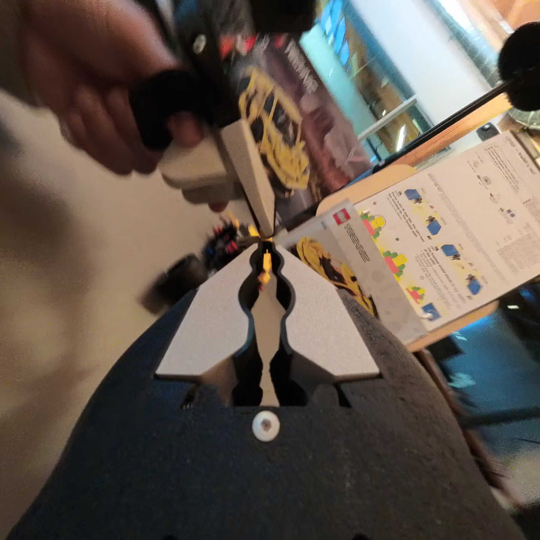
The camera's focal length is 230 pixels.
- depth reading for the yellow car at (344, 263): 418 mm
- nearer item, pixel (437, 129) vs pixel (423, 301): Pixel (423, 301)
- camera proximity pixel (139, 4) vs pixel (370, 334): Pixel (370, 334)
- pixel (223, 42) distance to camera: 505 mm
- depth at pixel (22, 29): 122 mm
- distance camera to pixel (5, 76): 136 mm
